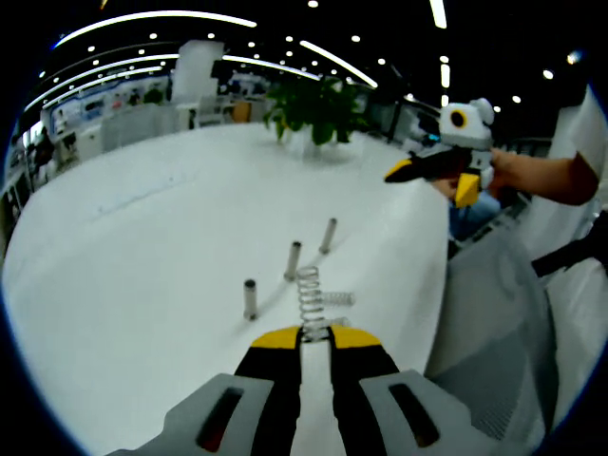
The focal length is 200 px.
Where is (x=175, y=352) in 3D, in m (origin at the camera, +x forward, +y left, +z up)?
(0.142, 0.135, -0.121)

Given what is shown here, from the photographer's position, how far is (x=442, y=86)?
330.0 centimetres

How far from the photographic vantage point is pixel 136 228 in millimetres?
250

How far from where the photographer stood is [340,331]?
0.10 m

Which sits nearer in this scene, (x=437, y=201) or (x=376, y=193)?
(x=376, y=193)

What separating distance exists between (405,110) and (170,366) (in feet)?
20.06

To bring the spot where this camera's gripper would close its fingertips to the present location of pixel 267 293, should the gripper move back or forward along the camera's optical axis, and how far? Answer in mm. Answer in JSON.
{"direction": "forward", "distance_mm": 118}

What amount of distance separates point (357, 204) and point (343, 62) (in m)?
5.79

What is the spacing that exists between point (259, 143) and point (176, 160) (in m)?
0.35

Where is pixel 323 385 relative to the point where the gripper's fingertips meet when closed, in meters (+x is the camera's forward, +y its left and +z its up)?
(0.041, -0.009, -0.091)

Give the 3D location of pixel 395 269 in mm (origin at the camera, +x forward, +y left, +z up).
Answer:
(318, -145, -62)

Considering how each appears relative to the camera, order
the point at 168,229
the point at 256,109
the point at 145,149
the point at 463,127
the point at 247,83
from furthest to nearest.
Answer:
the point at 247,83
the point at 256,109
the point at 145,149
the point at 168,229
the point at 463,127

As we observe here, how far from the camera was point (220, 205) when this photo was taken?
352 mm

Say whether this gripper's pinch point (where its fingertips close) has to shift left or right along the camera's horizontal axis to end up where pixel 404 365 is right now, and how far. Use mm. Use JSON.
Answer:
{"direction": "right", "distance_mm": 107}

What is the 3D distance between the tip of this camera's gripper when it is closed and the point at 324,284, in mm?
149

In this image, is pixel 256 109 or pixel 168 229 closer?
pixel 168 229

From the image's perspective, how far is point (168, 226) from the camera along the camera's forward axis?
0.905 feet

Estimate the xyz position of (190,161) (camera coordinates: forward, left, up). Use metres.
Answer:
(0.497, 0.355, 0.213)

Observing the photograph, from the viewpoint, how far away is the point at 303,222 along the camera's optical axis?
0.37 meters

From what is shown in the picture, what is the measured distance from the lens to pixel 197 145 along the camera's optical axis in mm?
623

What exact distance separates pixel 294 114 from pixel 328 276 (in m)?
0.56

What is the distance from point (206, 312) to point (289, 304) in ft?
0.32

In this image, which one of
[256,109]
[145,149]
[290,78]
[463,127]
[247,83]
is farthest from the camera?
[290,78]

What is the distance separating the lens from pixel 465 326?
0.22 meters

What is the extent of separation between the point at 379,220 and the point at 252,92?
5.86m

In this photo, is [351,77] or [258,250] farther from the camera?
[351,77]

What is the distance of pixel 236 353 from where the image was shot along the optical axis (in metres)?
0.16
